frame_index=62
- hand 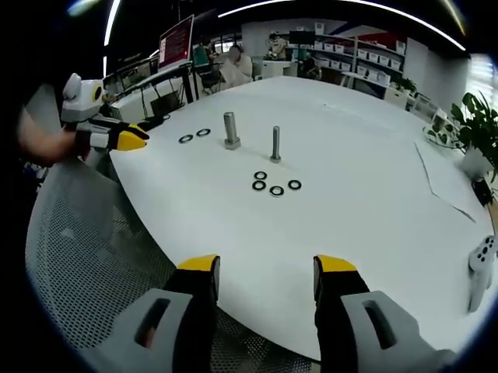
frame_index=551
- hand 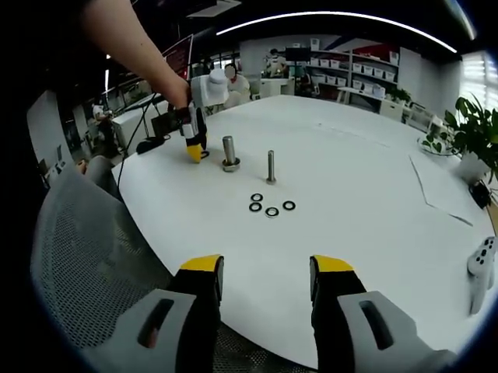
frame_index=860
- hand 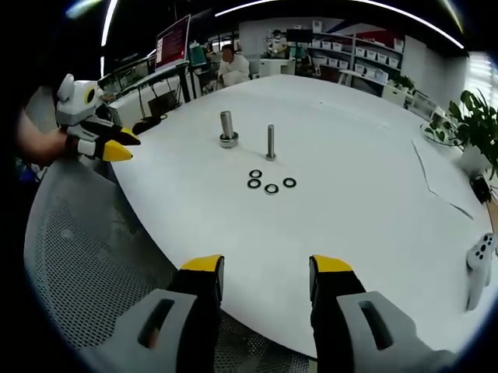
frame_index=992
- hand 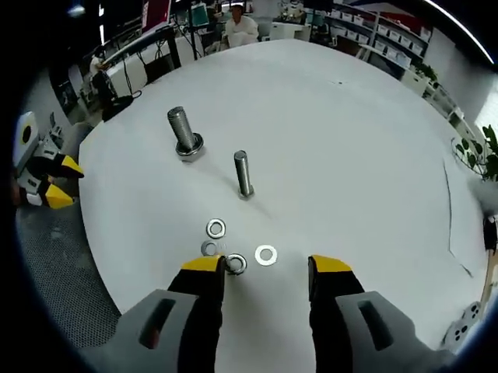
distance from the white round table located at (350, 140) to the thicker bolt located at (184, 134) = 221 mm.
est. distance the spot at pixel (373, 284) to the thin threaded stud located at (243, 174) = 167 mm.
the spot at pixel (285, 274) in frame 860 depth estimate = 144 mm.
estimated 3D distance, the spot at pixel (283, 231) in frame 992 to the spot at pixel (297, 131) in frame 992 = 139 mm.
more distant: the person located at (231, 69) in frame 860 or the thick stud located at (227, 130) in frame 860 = The person.
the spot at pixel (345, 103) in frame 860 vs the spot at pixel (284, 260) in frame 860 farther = The spot at pixel (345, 103) in frame 860.
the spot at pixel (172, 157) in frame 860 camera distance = 295 mm.
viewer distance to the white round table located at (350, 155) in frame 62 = 274 mm.
